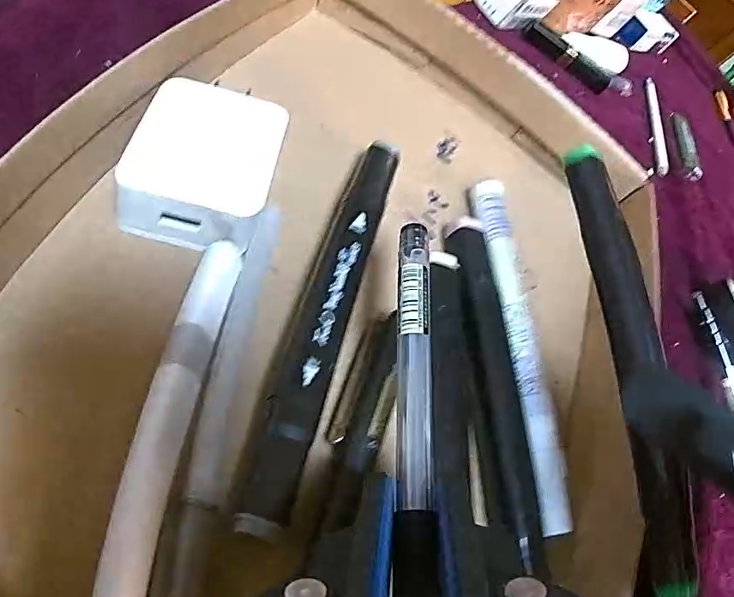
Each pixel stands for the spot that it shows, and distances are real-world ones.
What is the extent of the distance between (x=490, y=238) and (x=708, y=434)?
117mm

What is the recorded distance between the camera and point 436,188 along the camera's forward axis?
21.9 cm

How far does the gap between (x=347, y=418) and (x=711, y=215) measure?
0.371 m

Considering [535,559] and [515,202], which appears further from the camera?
[515,202]

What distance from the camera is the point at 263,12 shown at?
19.9 cm

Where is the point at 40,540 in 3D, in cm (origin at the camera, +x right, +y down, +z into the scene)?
(-8.5, 5.8, 10.4)

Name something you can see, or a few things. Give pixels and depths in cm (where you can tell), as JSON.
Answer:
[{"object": "cardboard tray", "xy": [15, 304], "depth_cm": 12.7}, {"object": "white charger block", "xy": [201, 171], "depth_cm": 14.5}, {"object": "white pen", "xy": [516, 320], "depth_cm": 18.5}, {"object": "translucent white tube", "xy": [177, 407], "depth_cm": 12.6}, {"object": "clear gel pen", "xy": [415, 371]}]

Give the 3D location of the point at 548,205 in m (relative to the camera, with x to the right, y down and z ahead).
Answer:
(0.091, -0.049, 0.253)

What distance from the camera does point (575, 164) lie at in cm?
16.1

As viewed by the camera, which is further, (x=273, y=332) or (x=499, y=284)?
(x=499, y=284)

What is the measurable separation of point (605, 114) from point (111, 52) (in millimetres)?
325

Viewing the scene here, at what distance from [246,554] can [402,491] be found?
0.048m

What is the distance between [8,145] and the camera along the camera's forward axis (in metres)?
0.149

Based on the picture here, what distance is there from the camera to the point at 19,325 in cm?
12.6

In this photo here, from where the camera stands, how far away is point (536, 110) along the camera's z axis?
0.814 feet

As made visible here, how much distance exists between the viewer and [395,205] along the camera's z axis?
8.02 inches

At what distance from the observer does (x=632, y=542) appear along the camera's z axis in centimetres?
13.6

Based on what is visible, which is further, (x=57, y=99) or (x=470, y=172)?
(x=470, y=172)
